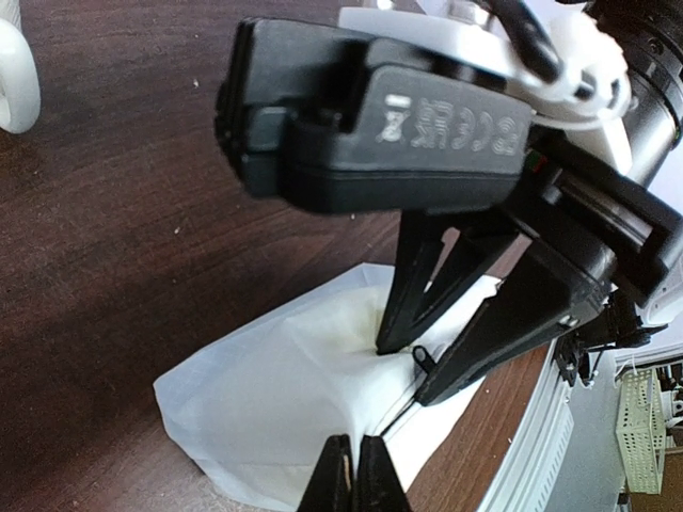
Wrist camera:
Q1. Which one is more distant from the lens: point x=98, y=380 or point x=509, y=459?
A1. Point x=509, y=459.

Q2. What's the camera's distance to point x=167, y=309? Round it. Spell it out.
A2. Seventeen centimetres.

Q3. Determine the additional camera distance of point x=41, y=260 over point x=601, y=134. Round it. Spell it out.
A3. Seven centimetres.

